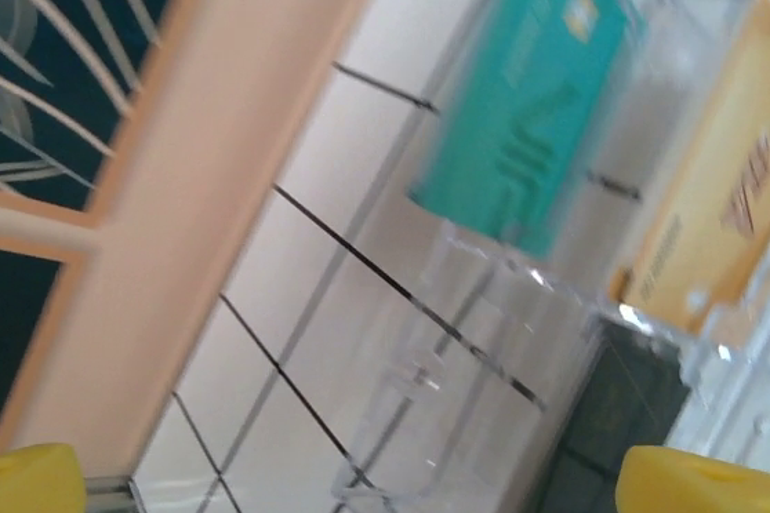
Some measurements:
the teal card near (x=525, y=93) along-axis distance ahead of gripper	10.7 cm
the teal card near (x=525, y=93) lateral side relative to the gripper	right
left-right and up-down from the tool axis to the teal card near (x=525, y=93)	5.5 cm to the right, 4.8 cm up
